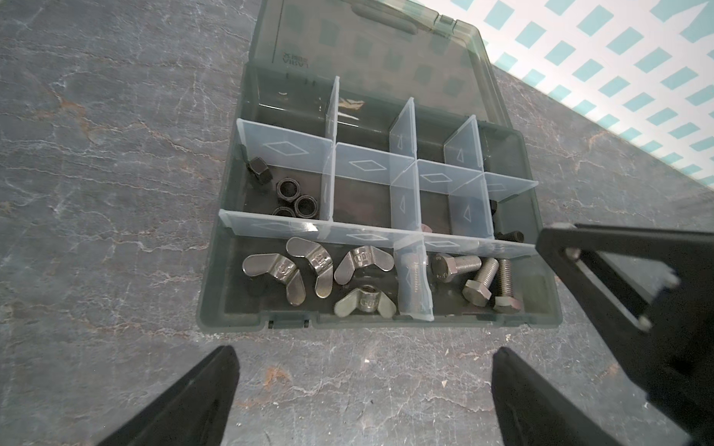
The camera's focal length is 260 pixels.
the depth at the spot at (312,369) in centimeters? 20.8 cm
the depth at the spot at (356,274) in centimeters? 23.3 cm
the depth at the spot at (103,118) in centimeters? 21.3 cm
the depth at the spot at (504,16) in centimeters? 37.4 cm
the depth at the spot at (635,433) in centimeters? 28.4 cm
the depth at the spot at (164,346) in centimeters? 18.6 cm
